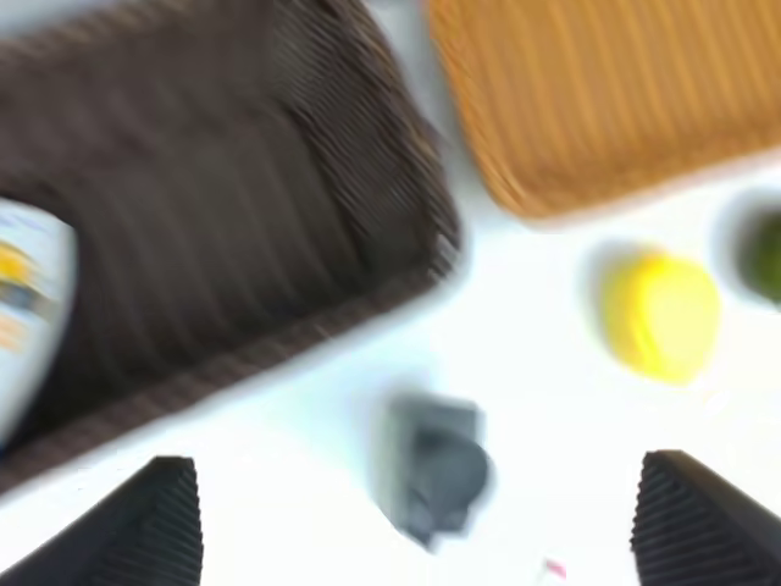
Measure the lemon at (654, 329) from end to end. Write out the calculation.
Actual span: about 7.2 cm
Edge pixels: (644, 375), (672, 253)
Apparent span = sqrt((672 - 644)^2 + (375 - 253)^2) = 125 px
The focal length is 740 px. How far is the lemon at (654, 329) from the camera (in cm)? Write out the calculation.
Depth = focal length * actual span / apparent span = 740 * 7.2 / 125 = 42.6 cm
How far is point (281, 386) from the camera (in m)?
0.42
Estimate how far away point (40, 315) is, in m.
0.35
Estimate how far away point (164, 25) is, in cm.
35.9
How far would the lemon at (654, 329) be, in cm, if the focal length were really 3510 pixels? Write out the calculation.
Depth = focal length * actual span / apparent span = 3510 * 7.2 / 125 = 202.2 cm
